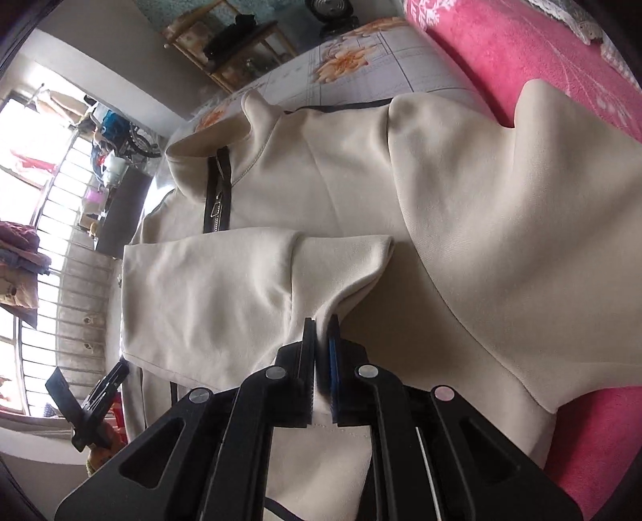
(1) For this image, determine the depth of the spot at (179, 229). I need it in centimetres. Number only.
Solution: 27.6
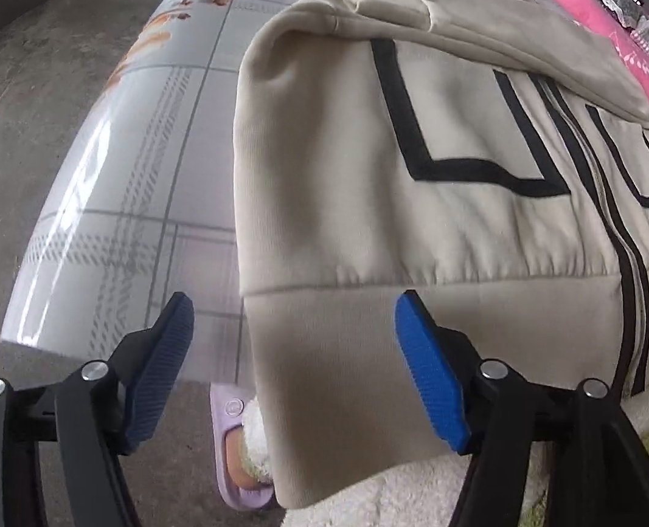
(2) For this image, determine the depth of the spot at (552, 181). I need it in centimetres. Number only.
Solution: 20.1
